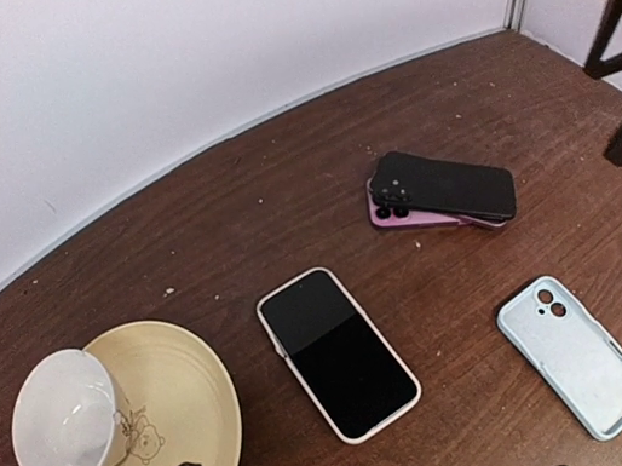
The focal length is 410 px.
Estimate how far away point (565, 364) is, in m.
0.32
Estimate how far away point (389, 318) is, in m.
0.35
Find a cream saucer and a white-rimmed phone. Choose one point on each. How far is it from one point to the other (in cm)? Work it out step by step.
Cream saucer: pixel (178, 404), depth ≈ 31.1 cm
White-rimmed phone: pixel (338, 355), depth ≈ 32.6 cm
Offset in the image plane ≈ 14.4 cm
Depth offset = 32.6 − 31.1 = 1.5 cm
Straight-line distance = √(offset in the image plane² + depth offset²) = √(14.4² + 1.5²) = 14.5 cm
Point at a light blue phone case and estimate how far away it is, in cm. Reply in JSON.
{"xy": [574, 356], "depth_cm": 32.6}
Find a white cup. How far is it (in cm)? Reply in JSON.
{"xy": [63, 419], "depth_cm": 27.3}
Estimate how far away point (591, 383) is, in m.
0.31
